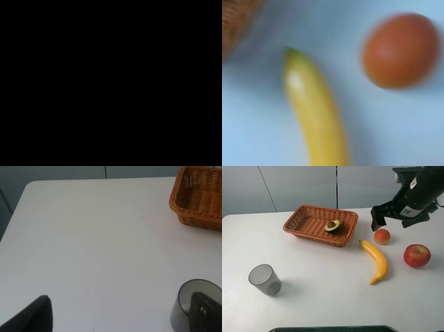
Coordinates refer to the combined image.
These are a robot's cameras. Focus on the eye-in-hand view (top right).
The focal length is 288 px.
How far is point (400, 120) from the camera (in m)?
0.271
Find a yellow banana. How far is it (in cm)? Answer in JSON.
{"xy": [317, 134], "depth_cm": 24.4}
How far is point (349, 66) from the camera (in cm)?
27.5
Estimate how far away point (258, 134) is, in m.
0.282
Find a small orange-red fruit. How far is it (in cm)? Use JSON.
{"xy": [400, 49], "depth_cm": 22.0}
